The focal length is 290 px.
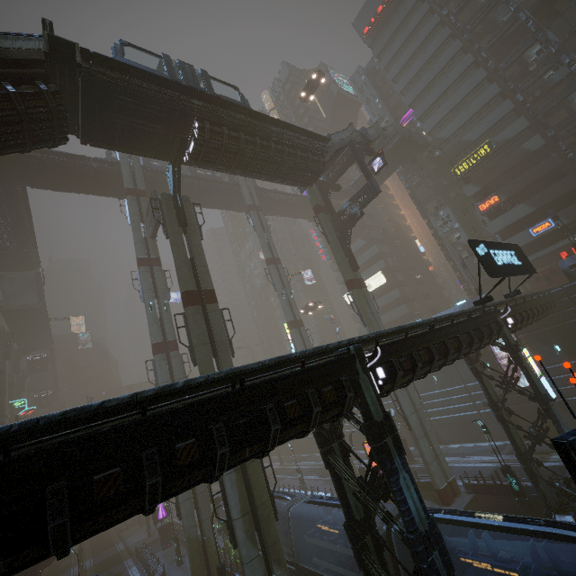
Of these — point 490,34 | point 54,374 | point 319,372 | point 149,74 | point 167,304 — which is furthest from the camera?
point 54,374

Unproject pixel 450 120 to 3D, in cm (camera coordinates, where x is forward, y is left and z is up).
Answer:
(4050, -2284, 2360)

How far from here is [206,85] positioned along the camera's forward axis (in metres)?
19.5

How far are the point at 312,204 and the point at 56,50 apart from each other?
72.3ft

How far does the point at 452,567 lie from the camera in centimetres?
802

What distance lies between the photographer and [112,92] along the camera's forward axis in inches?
626

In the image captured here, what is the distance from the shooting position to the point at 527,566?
382 inches

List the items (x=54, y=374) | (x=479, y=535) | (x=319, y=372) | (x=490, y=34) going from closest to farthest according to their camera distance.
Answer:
(x=319, y=372) → (x=479, y=535) → (x=490, y=34) → (x=54, y=374)

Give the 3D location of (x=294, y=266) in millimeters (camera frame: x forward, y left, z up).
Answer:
(79375, -1860, 5829)

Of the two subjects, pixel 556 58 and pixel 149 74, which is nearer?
pixel 149 74

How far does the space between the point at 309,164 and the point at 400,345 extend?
18942mm

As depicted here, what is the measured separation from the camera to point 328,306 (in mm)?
79562

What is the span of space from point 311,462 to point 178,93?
5182cm

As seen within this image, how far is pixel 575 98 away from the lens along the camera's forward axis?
32.6 metres

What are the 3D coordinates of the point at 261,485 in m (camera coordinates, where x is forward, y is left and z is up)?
(15.48, 1.43, -10.62)

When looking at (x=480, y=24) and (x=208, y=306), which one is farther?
(x=480, y=24)

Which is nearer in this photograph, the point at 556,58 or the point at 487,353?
the point at 487,353

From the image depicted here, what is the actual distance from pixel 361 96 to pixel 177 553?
2767 inches

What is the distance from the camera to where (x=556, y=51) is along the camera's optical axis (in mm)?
32281

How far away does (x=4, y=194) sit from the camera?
32156 mm

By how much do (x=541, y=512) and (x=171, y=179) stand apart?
32.1 meters

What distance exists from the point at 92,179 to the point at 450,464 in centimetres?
4971

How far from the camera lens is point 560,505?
1662 cm
